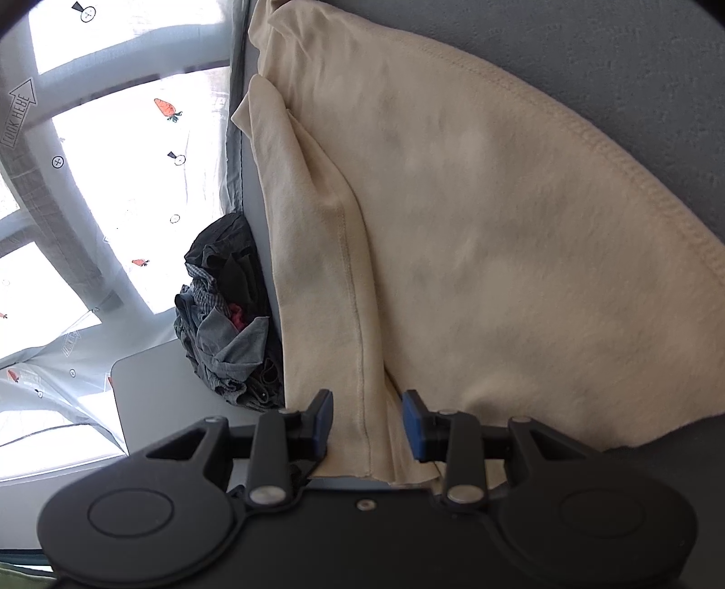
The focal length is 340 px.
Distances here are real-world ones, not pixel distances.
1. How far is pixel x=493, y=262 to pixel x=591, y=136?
5.9 cm
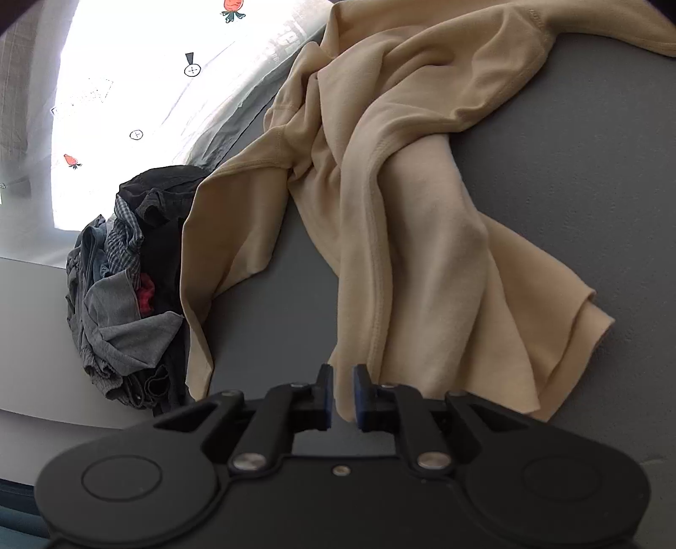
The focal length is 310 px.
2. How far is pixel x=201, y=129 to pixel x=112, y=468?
59.4 cm
